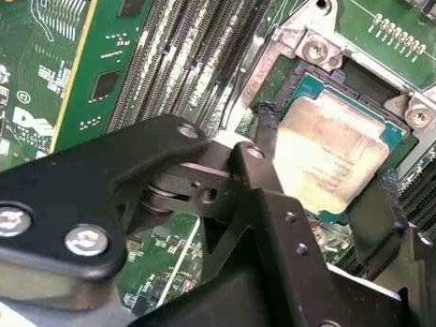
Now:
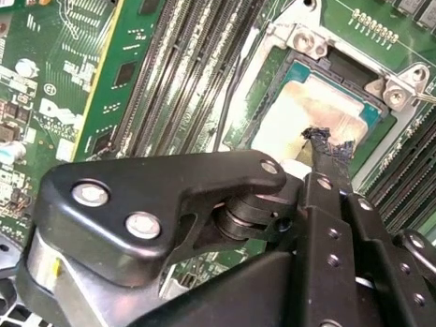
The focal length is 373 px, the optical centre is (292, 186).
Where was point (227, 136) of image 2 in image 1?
hidden
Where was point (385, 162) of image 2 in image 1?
[403, 187]
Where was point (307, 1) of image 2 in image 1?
[320, 3]
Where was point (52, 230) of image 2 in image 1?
out of view
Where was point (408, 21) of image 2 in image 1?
out of view
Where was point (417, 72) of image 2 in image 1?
out of view
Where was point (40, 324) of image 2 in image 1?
out of view
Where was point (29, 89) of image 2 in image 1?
[0, 96]
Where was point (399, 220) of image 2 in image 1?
hidden
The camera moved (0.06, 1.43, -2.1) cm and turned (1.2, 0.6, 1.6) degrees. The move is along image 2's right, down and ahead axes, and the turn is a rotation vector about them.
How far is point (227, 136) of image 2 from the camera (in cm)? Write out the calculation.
Match in image 1: hidden, so can't triangulate
Estimated depth ≈ 17.4 cm
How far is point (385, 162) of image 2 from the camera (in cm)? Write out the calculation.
Match in image 1: (403, 187)
Lens distortion: small
Without the rotation = (403, 187) rotated by (-1.2, -0.6, -1.6) degrees = (399, 192)
Disparity in y = 192 − 162 = 30 px
Pixels from centre = 192 − 186 = 6 px
Depth = (focal length × move down − pixels from centre × move ahead) / disparity = (373 × 1.43 − 6 × (-2.1)) / 30 = (533.39 − (-12.6)) / 30 = 545.99 / 30 = 18.2 cm
